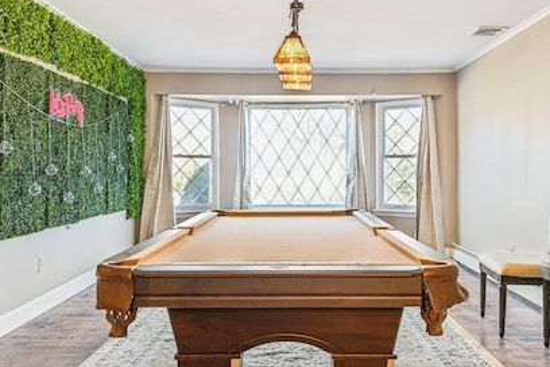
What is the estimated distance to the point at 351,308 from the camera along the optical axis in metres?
1.63

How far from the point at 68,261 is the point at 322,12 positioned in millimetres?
2842

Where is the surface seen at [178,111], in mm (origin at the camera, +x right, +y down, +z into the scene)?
(-1173, -887, 6481)

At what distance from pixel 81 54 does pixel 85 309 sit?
207 cm

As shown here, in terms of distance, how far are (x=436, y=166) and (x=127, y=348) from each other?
414cm

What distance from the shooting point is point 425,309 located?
5.37ft

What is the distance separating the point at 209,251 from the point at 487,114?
12.9 feet

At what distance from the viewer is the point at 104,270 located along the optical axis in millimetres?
1689

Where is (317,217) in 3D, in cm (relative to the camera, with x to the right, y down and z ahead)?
(28, 22, 347)

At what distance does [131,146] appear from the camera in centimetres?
579

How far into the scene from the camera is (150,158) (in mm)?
6154

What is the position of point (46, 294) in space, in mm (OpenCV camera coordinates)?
(-1682, 817, 4018)

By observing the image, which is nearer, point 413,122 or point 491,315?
point 491,315

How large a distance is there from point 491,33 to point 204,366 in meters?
3.84

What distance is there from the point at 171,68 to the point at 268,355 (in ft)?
13.1

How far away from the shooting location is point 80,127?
448 cm

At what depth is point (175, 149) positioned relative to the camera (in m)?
6.52

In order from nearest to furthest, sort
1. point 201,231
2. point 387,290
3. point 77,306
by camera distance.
point 387,290, point 201,231, point 77,306

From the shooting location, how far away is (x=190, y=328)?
1772mm

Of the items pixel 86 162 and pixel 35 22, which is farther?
pixel 86 162

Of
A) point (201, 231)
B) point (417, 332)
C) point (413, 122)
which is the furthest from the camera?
point (413, 122)

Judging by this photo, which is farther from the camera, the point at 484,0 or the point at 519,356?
the point at 484,0

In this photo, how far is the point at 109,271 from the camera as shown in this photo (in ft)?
5.48
